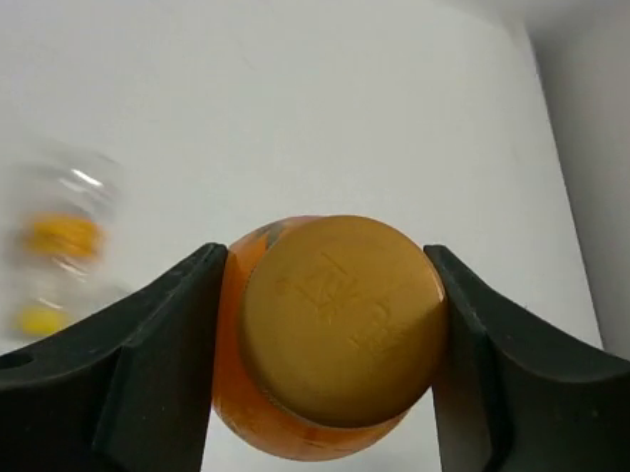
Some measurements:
Q: How far is the orange bottle at x=325, y=338 displaced sideways from the gripper fingers in centimetres? Digits only. Count right as positive.
A: 0.2
Q: Could you estimate how far the orange bottle at x=325, y=338 is from the camera in centimetres? Digits only.
A: 10.4
